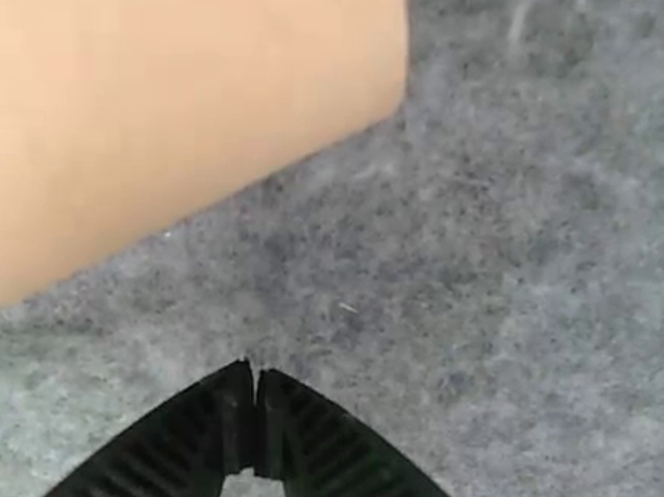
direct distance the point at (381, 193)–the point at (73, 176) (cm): 6.8
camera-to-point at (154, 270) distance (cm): 13.2
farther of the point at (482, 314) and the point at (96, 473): point at (482, 314)
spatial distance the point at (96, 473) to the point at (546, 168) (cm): 9.5
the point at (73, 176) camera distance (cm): 7.5
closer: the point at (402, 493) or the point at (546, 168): point at (402, 493)
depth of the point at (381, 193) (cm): 13.2
